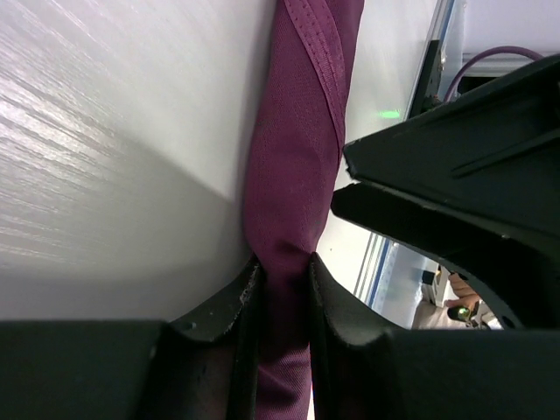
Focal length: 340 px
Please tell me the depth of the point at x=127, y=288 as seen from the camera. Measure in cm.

9.7 centimetres

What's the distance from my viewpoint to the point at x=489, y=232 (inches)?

6.8 inches

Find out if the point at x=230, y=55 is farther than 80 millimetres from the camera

Yes

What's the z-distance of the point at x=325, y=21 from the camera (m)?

0.130 metres

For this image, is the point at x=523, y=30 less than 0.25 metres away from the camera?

No

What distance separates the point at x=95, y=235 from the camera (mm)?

85 millimetres

